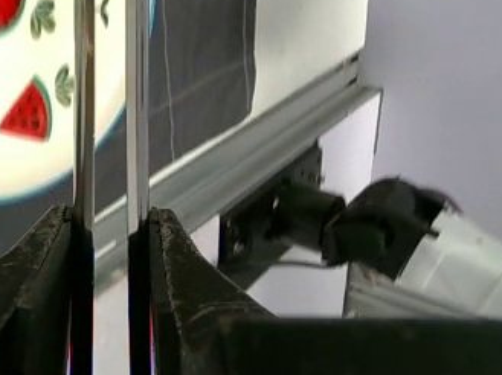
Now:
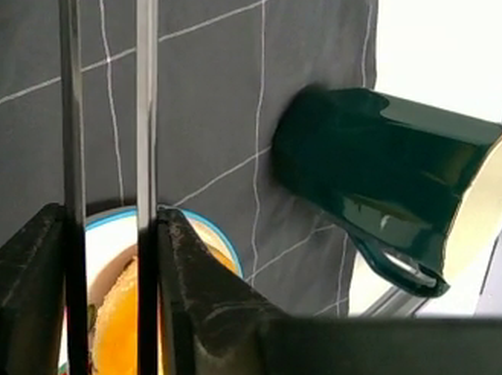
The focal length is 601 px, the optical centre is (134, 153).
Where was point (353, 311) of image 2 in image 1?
[260, 92]
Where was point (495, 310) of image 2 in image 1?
[388, 167]
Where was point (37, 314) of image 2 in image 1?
on the gripper
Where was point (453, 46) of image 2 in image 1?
out of view
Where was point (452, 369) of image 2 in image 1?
on the gripper
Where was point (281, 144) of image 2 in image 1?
out of view
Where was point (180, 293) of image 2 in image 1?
on the gripper
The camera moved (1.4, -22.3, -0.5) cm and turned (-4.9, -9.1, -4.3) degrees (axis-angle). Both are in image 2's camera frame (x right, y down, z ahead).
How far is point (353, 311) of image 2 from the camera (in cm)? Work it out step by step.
Same point in image 1: (260, 92)
Lens distortion: small
Corrected for the turn = (260, 92) rotated by (4.9, 9.1, 4.3) degrees = (373, 49)
Disparity in y = 49 − 311 = -262 px
Pixels from centre = 49 − 153 = -104 px
Depth = (focal length × move down − pixels from centre × move ahead) / disparity = (601 × (-22.3) − (-104) × (-0.5)) / (-262) = (-13402.3 − 52) / (-262) = -13454.3 / (-262) = 51.4 cm
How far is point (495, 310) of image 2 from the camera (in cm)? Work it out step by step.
Same point in image 1: (388, 167)
Lens distortion: small
Corrected for the turn = (388, 167) rotated by (4.9, 9.1, 4.3) degrees = (510, 139)
Disparity in y = 139 − 310 = -171 px
Pixels from centre = 139 − 153 = -14 px
Depth = (focal length × move down − pixels from centre × move ahead) / disparity = (601 × (-22.3) − (-14) × (-0.5)) / (-171) = (-13402.3 − 7) / (-171) = -13409.3 / (-171) = 78.4 cm
